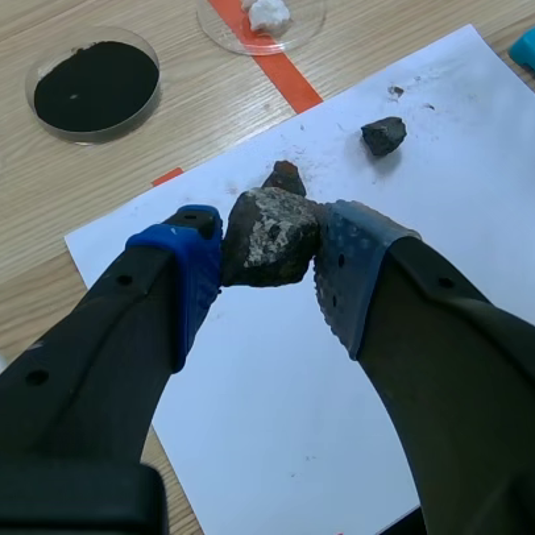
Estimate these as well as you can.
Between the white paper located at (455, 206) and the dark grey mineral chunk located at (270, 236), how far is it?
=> 19.5 centimeters
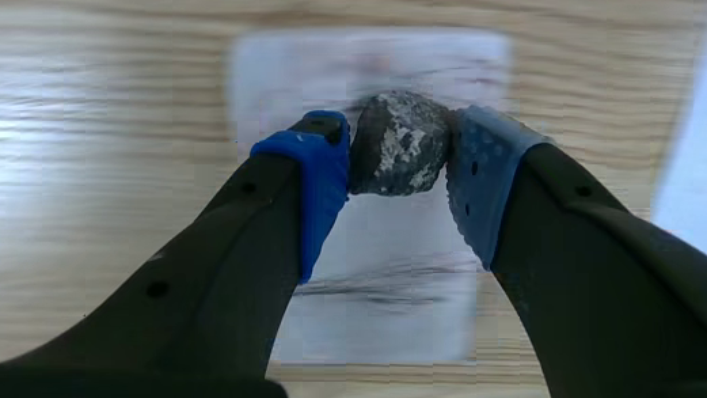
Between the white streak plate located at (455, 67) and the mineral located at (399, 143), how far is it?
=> 2.1 centimeters
